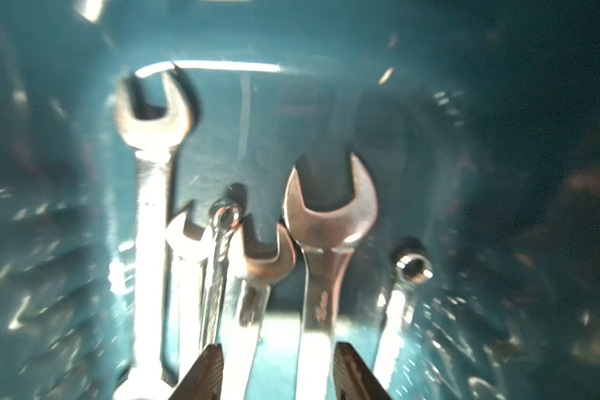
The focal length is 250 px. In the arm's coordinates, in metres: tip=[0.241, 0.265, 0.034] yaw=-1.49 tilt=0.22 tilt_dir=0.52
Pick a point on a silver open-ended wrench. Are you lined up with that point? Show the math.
Silver open-ended wrench: at (328, 234)
Where the gripper would land: (281, 320)
Offset right in the picture ≈ 0.019 m
Offset up in the picture ≈ 0.040 m
Picture right, in the arm's axes = (cos(yaw), sin(yaw)) = (cos(-1.49), sin(-1.49)) = (0.081, -0.997)
Picture up, in the arm's axes = (-sin(yaw), cos(yaw)) = (0.997, 0.081)
Move = offset right · picture right + offset up · picture up = 0.019 · (0.081, -0.997) + 0.040 · (0.997, 0.081) = (0.041, -0.016) m
Target = tip + move = (0.241, 0.265) + (0.041, -0.016) = (0.282, 0.249) m
Length of the move = √(0.041² + (-0.016)²) = 0.044 m
Lined up (within 0.02 m)? 0.044 ≥ 0.02, so no
